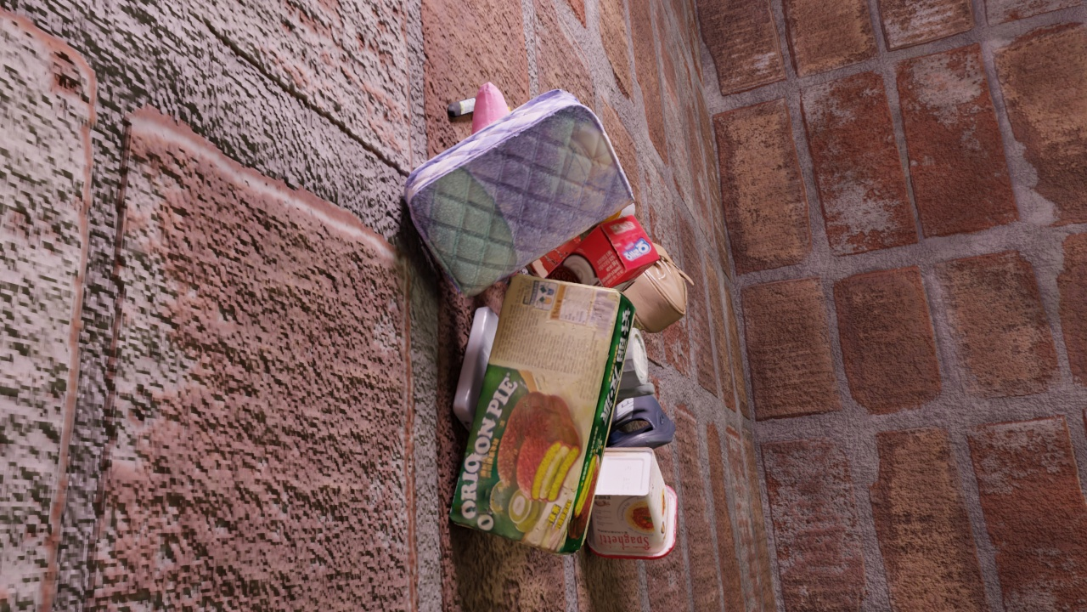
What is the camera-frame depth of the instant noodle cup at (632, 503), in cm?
101.3
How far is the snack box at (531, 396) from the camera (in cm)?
72.3
